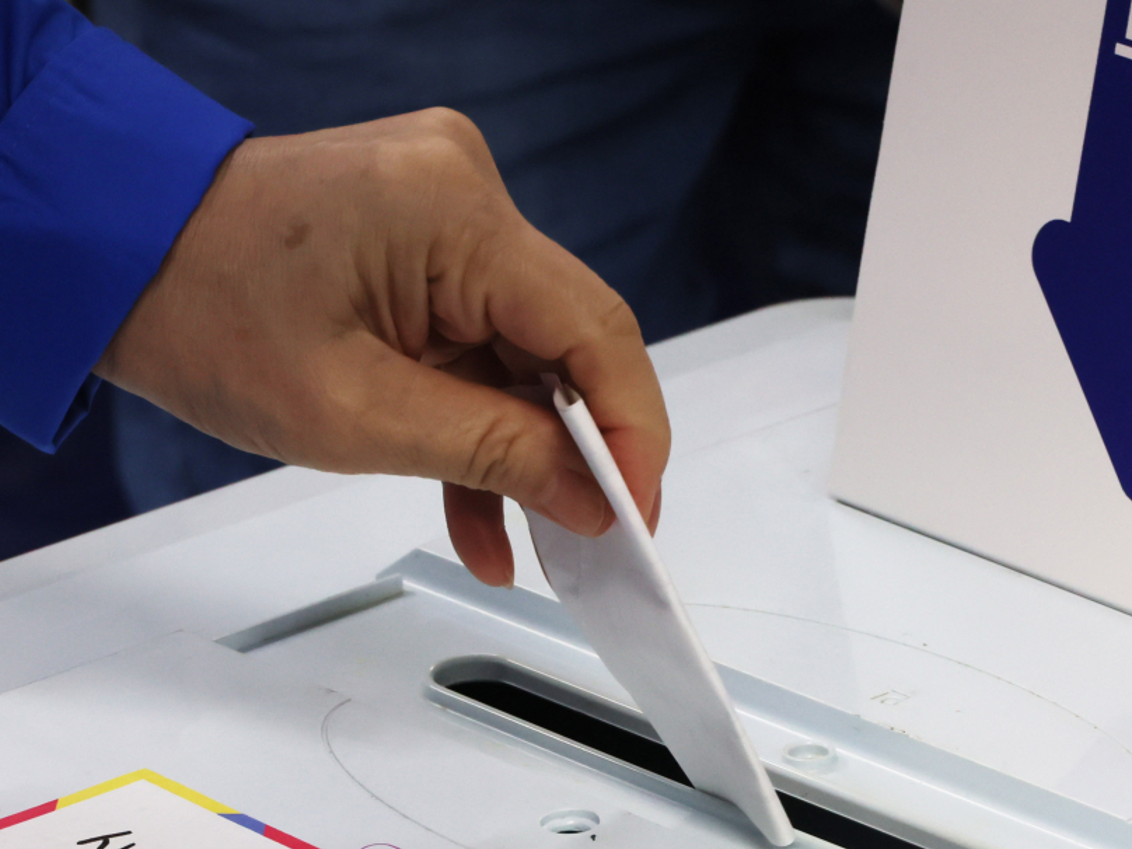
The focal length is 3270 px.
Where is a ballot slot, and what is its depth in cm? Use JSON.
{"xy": [663, 764], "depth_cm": 70.7}
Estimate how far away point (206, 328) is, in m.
0.67
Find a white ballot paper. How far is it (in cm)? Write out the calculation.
Pixel: (652, 635)
Endpoints: (545, 380), (771, 844)
Size in the image = √((771 - 545)² + (844 - 380)²) = 516 px
True size ≈ 10.1 cm
Depth = focal length × true size / size in the image = 3270 × 10.1 / 516 = 64.0 cm
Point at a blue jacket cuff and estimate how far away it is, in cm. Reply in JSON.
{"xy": [60, 234], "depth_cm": 68.3}
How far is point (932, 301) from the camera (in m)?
0.78
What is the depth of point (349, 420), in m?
0.66
